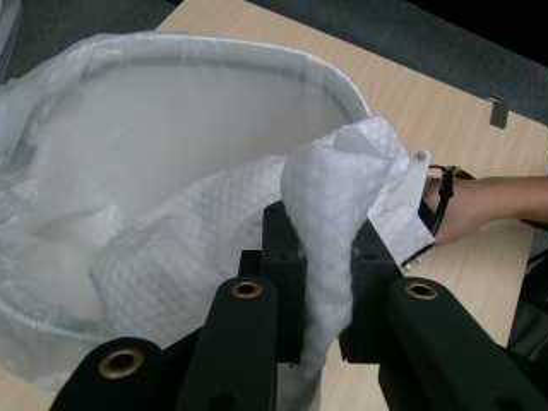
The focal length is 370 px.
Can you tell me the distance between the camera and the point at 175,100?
0.859 feet

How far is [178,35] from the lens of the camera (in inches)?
9.11

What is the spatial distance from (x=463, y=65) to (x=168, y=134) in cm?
144.7

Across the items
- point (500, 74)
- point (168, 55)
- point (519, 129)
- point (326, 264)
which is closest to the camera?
point (326, 264)

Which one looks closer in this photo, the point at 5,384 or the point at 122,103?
the point at 122,103

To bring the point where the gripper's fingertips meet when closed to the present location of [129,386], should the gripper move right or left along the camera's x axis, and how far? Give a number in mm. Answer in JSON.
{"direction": "left", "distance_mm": 31}

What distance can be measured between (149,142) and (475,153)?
0.417 m

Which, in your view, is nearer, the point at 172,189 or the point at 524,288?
the point at 172,189

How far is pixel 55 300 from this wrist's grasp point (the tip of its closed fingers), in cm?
13.2

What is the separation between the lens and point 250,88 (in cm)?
25.3

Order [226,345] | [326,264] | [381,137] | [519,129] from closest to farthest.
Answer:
1. [226,345]
2. [326,264]
3. [381,137]
4. [519,129]

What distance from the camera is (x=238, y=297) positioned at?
0.069 metres

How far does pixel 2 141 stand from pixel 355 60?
1.571 ft

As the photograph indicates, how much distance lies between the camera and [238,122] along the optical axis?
275mm

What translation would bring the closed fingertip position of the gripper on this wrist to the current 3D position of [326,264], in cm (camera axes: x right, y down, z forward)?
(0.1, 0.5, -3.3)

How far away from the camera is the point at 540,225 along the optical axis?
0.382 metres

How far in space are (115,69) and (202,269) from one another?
0.176 m

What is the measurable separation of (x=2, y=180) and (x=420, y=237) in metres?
0.196

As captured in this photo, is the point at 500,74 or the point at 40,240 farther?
the point at 500,74

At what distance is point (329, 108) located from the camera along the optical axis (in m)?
0.240

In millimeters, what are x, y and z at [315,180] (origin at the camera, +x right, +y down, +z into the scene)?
(9, -6, 83)

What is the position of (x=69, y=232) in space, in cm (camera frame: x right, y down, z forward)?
(-13.4, 1.7, 24.3)

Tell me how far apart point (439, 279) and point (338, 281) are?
0.390 meters

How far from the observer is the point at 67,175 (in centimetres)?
22.9

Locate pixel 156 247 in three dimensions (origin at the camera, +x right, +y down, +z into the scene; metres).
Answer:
(-0.040, 0.014, 0.129)

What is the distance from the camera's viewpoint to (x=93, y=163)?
26.1cm

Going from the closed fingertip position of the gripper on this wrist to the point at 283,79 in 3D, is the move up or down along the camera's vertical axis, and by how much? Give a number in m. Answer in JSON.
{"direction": "up", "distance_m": 0.090}
